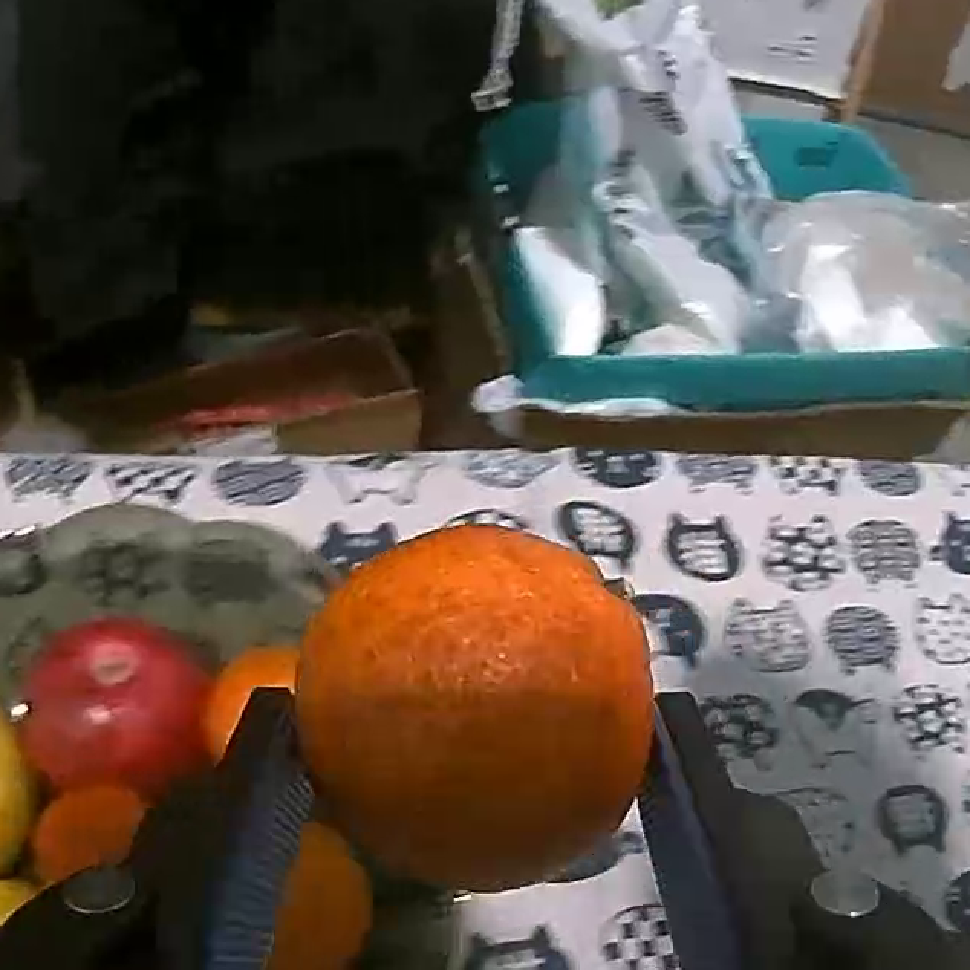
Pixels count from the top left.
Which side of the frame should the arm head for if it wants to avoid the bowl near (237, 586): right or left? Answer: right
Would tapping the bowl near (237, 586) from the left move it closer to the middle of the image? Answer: yes
